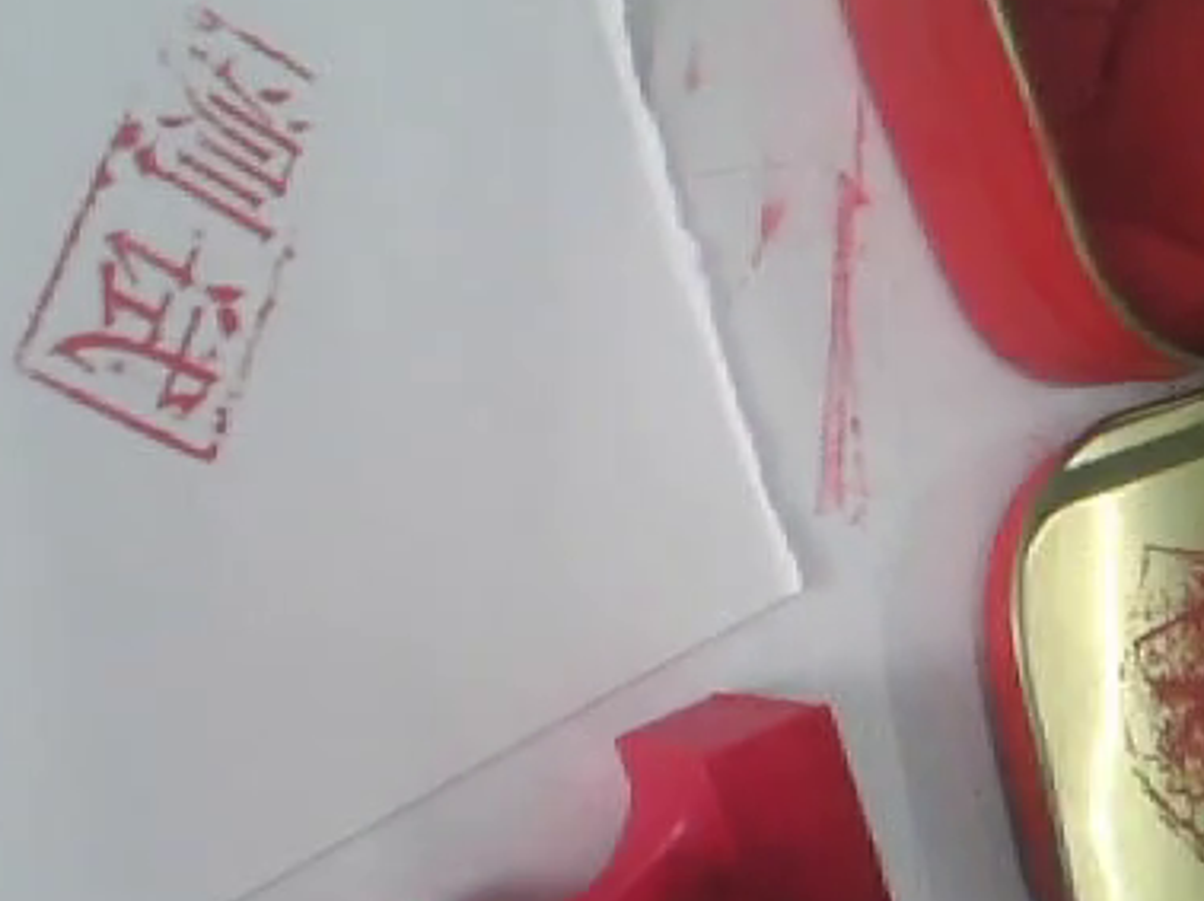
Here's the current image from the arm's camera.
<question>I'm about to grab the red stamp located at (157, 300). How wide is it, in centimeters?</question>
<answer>about 1.9 centimetres</answer>
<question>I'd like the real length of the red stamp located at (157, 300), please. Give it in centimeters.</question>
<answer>about 4.0 centimetres</answer>
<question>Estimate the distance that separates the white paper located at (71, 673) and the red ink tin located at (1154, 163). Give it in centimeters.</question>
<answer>about 14.8 centimetres</answer>
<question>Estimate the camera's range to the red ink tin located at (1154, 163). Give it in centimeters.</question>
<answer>about 20.1 centimetres</answer>
